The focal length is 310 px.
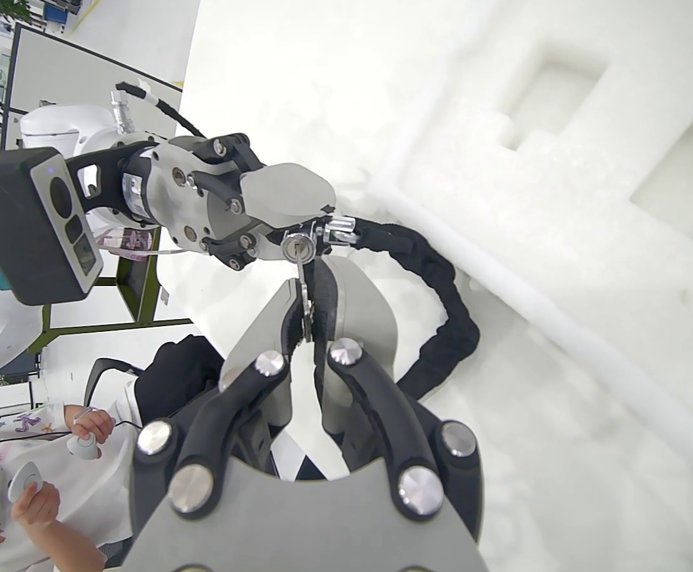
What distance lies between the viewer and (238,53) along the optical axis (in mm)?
403

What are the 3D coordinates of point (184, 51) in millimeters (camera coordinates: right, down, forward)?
(-1146, -1665, 1953)

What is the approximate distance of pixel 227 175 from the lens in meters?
0.170

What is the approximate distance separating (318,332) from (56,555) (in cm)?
80.8

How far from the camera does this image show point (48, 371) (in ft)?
14.781

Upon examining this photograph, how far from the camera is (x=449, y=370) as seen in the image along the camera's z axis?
0.754 feet

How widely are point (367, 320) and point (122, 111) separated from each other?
23.8 centimetres

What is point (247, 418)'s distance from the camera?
0.076 metres

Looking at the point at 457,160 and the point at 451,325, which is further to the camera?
the point at 451,325

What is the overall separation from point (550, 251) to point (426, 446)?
154 millimetres

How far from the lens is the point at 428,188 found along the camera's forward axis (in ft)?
0.703

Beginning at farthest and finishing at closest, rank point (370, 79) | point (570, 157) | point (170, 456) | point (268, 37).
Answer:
point (268, 37) → point (370, 79) → point (570, 157) → point (170, 456)

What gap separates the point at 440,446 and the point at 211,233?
17.7 centimetres

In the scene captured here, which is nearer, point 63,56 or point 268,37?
point 268,37

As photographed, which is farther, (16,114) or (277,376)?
(16,114)

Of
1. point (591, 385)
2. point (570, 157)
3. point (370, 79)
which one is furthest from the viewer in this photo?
point (370, 79)

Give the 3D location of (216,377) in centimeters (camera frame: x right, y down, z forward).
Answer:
(-33.2, 23.2, 74.0)

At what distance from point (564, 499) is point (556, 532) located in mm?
26

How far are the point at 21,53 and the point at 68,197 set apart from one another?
184.6 cm

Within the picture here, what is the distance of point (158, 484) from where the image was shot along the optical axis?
0.191 ft

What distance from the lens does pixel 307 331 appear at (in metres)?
0.122

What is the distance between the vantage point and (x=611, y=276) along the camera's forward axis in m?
0.159

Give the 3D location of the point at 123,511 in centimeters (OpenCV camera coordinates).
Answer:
(-50.9, 51.8, 62.6)
